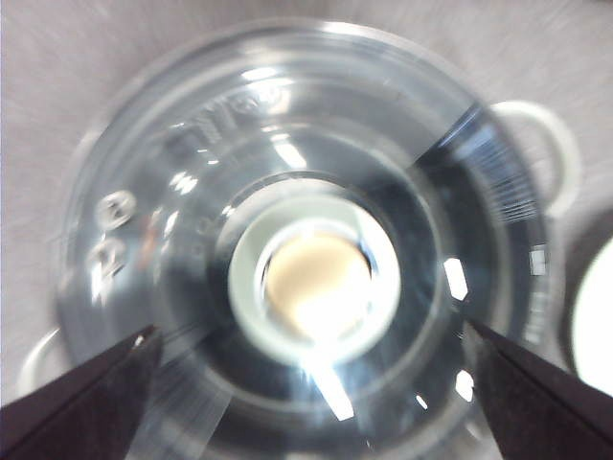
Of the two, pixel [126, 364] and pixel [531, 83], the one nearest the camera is pixel [126, 364].
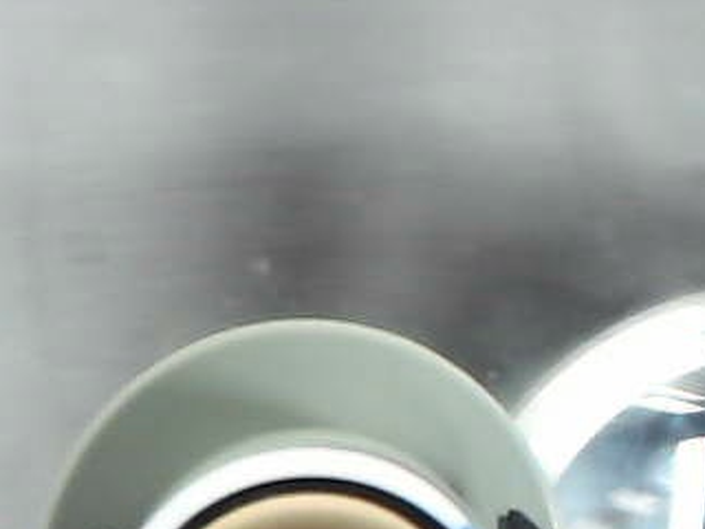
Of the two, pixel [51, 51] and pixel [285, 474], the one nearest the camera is pixel [285, 474].
